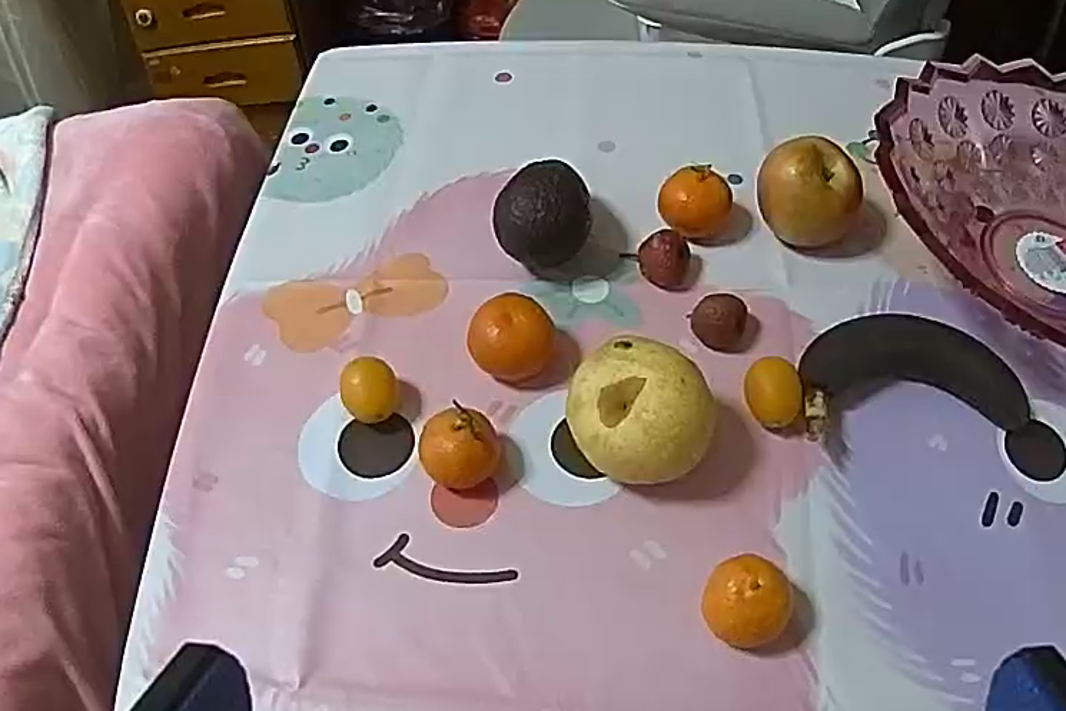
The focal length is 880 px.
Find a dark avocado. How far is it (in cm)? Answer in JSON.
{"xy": [545, 199], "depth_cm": 48.0}
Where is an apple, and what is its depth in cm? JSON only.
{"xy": [809, 186], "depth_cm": 49.2}
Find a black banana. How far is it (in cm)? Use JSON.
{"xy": [872, 348], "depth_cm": 46.0}
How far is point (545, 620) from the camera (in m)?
0.40
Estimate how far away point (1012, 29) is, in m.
1.03
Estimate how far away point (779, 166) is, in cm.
49.8
